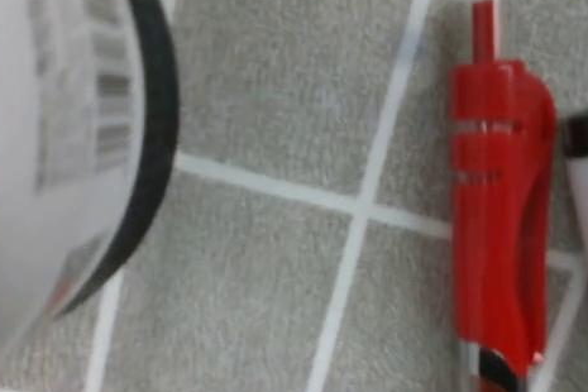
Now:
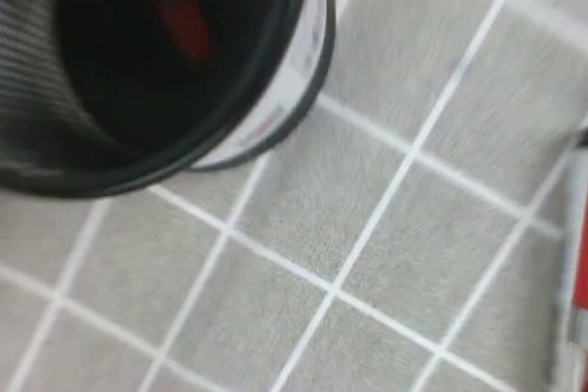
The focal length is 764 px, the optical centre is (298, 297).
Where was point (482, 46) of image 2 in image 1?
out of view
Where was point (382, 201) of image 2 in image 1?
[336, 299]
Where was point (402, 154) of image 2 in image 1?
[349, 212]
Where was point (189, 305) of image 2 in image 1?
out of view
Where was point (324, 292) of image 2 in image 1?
out of view
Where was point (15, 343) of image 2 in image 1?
out of view
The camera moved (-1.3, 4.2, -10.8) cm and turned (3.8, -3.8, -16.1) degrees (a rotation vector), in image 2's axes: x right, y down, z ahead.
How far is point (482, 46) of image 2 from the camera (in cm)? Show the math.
In image 1: out of view, so can't triangulate
Depth by eye ≈ 22.4 cm
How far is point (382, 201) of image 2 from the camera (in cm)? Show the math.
In image 1: (336, 299)
Lens distortion: small
Without the rotation = (336, 299) rotated by (-3.8, 3.8, 16.1) degrees = (377, 367)
Disparity in y = 367 - 201 = 166 px
Pixels from centre = 367 - 297 = 70 px
Depth = (focal length · move down - pixels from centre · move ahead) / disparity = (764 · 4.2 - 70 · (-10.8)) / 166 = (3208.8 - (-756)) / 166 = 3964.8 / 166 = 23.9 cm
